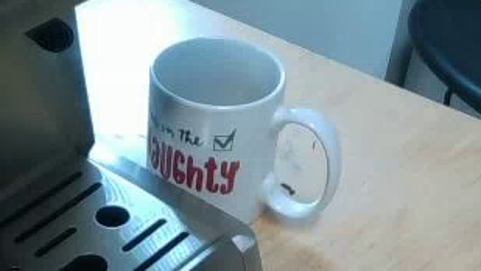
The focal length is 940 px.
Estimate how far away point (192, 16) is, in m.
0.80
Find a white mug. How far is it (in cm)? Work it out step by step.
Pixel: (220, 116)
Opposite edges: (150, 126), (336, 134)
Apparent size = sqrt((336 - 150)**2 + (134 - 126)**2) = 186 px
Actual size ~ 10.8 cm
Depth = focal length * actual size / apparent size = 940 * 10.8 / 186 = 54.6 cm
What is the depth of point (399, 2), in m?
1.33
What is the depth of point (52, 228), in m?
0.50
